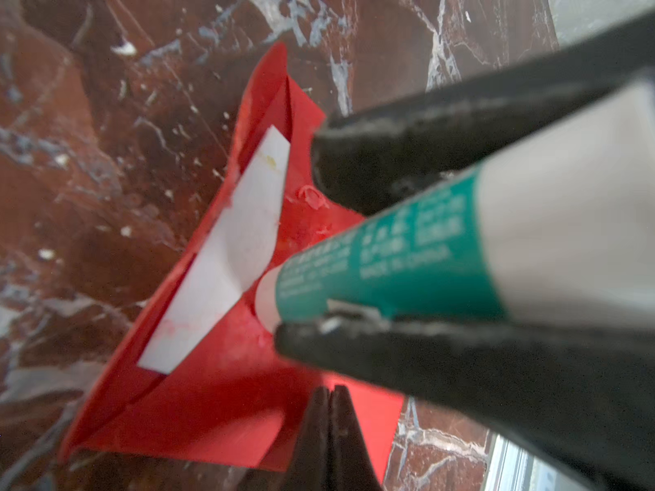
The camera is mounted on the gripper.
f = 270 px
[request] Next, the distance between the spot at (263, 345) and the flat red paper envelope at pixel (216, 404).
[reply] approximately 19 millimeters
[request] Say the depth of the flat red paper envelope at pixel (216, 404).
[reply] approximately 79 millimeters
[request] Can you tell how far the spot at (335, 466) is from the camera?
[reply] approximately 64 millimeters
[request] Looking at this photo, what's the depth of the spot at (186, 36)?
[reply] approximately 79 millimeters
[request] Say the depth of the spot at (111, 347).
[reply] approximately 66 millimeters
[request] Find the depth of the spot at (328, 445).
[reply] approximately 72 millimeters
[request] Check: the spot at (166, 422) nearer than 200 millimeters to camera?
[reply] yep
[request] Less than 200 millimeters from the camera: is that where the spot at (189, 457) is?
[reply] yep
